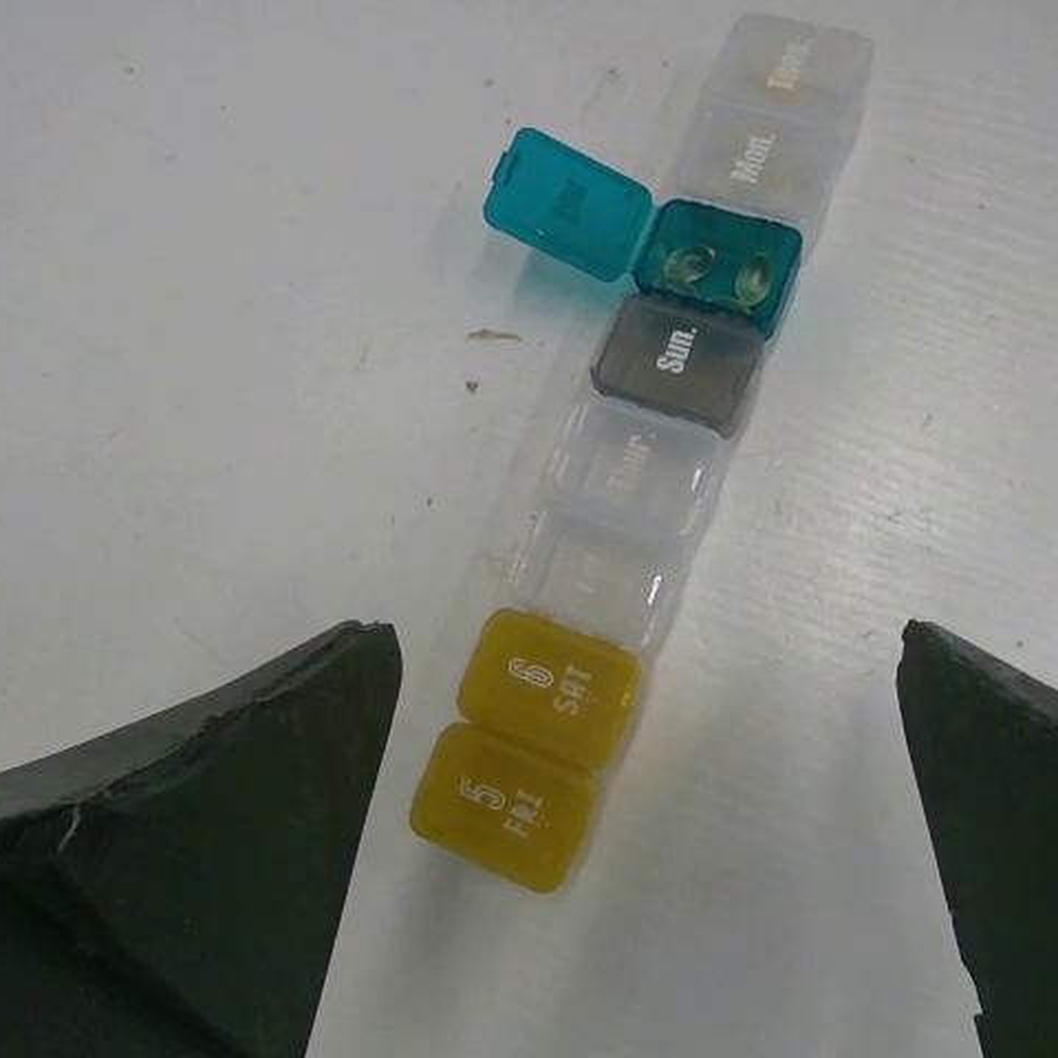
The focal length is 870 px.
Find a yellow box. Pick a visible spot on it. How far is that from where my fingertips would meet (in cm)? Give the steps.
Where the fingertips would meet: at (642, 642), depth ≈ 14.9 cm
Yellow box: at (497, 803), depth ≈ 20.1 cm
Ahead = object depth - fingertip depth = 20.1 - 14.9 = 5.2 cm
Right of the fingertips ≈ -3.4 cm
Down from the fingertips ≈ 4.4 cm
Distance = sqrt(ahead^2 + right^2 + down^2) = sqrt(5.2^2 + (-3.4)^2 + 4.4^2) = 7.6 cm
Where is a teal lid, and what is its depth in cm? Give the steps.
Location: (556, 199)
Edges: (497, 169), (638, 242)
Apparent size = sqrt((638 - 497)^2 + (242 - 169)^2) = 159 px
Actual size ≈ 4.0 cm
Depth = focal length * actual size / apparent size = 870 * 4.0 / 159 = 21.9 cm
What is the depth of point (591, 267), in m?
0.222
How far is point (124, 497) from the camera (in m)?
0.262
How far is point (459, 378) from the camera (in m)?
0.251
